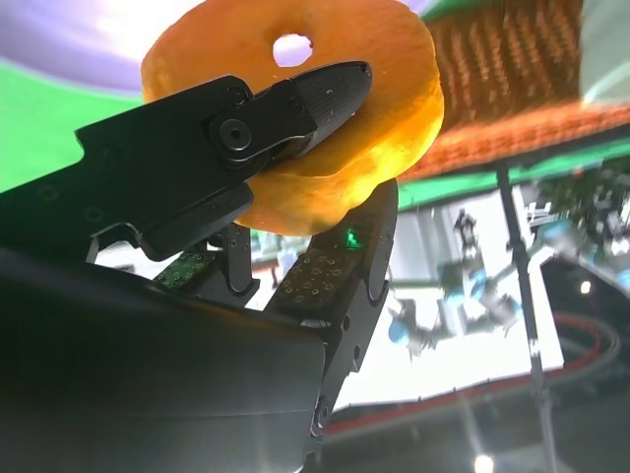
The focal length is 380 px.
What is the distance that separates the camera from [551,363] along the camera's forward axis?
187.7 centimetres

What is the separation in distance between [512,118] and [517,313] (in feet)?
5.46

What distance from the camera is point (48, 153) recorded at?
0.30 m

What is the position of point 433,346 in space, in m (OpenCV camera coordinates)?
(0.514, 0.497, 1.714)

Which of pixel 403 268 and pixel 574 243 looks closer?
pixel 574 243

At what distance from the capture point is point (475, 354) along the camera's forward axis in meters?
1.95

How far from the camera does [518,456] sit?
3.12m

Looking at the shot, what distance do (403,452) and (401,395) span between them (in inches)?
54.93

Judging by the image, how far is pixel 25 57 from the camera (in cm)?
18.2

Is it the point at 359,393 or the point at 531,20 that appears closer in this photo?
the point at 531,20

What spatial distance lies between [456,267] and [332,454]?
225.6 cm

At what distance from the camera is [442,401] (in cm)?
331.2

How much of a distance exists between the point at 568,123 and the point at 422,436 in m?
3.31

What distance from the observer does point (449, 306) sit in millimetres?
1721

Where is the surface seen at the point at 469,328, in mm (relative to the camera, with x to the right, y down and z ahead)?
(674, 418, 1714)

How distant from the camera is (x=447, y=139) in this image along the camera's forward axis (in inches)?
8.88

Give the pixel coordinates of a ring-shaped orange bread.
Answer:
[384, 99]

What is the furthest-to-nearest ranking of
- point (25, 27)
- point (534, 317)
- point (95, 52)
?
point (534, 317) → point (95, 52) → point (25, 27)
